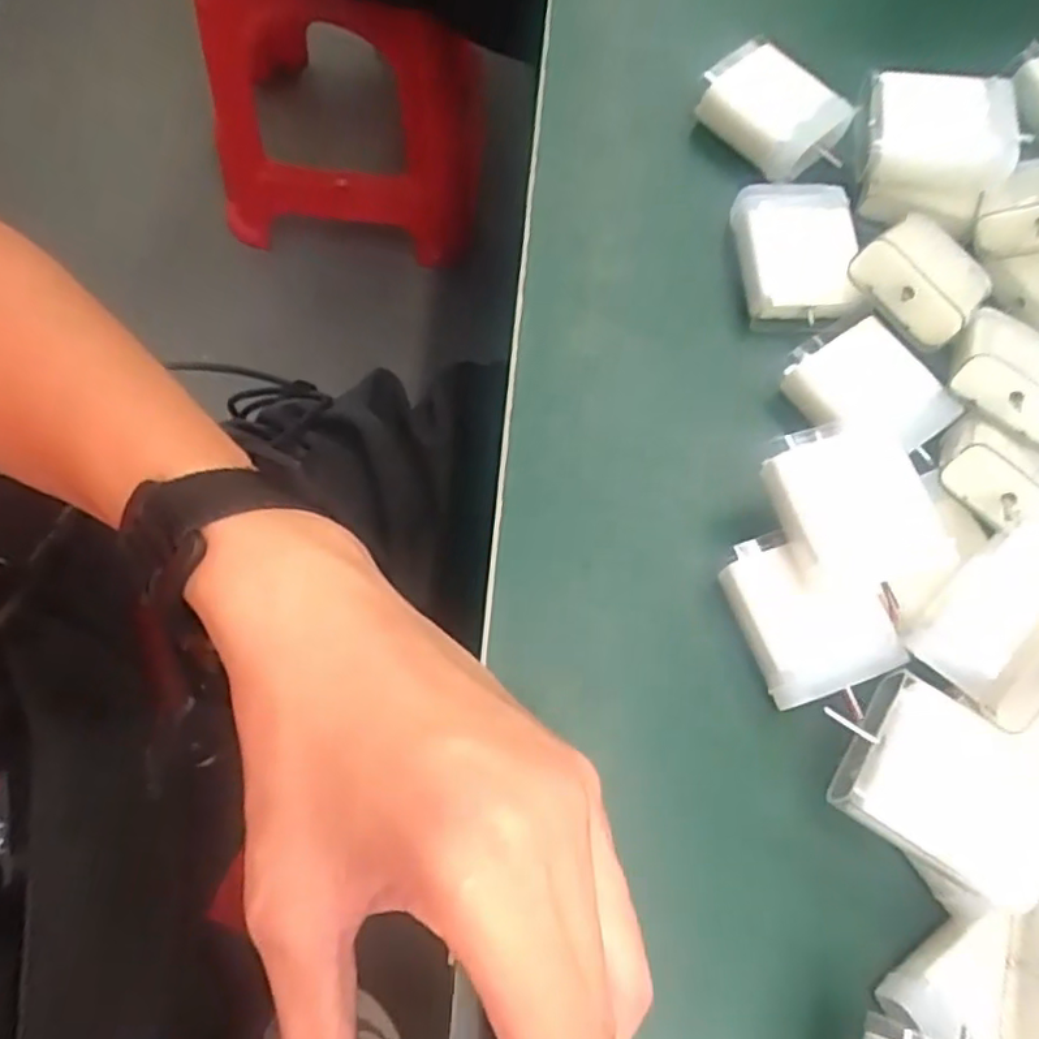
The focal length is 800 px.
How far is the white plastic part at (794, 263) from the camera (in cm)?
29.3
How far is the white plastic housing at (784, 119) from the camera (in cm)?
31.5
